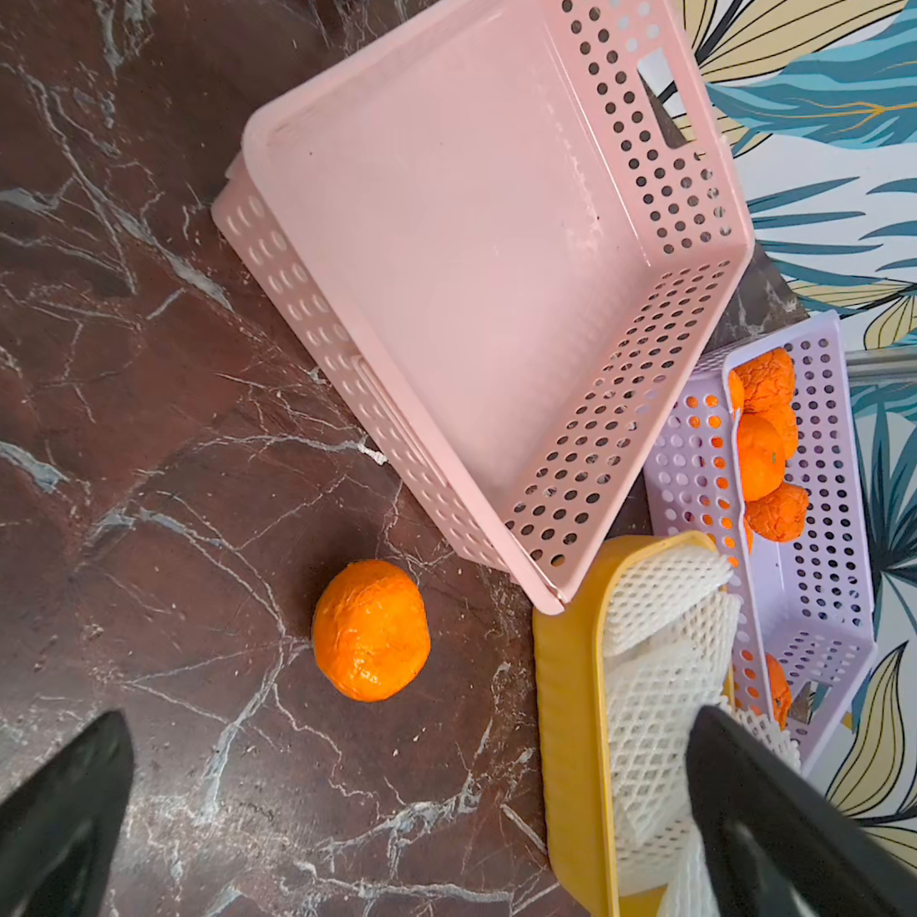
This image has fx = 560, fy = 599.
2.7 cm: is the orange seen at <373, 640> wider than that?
yes
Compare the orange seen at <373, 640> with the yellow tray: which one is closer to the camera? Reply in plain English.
When the orange seen at <373, 640> and the yellow tray are compared by distance to the camera, the closer is the orange.
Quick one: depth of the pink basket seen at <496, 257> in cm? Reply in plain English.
The pink basket seen at <496, 257> is at a depth of 38.3 cm.
